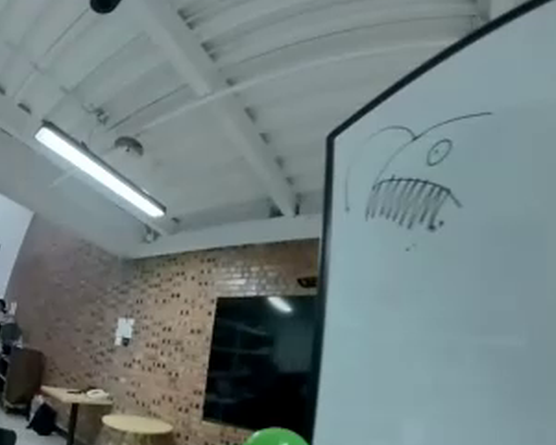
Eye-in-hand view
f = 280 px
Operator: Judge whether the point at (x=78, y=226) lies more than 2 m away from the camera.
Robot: yes
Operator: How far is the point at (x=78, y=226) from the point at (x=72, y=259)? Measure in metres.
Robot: 1.79
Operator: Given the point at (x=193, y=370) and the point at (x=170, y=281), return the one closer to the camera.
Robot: point at (x=193, y=370)
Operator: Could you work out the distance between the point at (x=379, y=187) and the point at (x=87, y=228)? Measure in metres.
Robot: 3.40
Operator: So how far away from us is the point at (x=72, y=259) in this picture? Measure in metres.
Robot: 4.03
